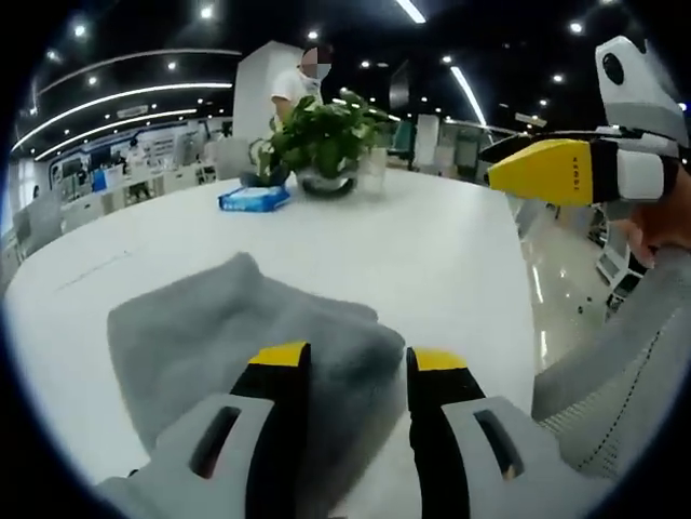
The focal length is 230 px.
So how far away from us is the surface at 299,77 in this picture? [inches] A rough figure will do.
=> 50 in
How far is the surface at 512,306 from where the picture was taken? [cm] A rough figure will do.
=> 22 cm
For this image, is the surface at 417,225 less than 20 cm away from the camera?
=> no
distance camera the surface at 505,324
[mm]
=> 196 mm
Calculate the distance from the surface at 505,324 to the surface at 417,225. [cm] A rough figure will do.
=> 30 cm
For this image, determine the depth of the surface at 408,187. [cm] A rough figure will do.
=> 89 cm
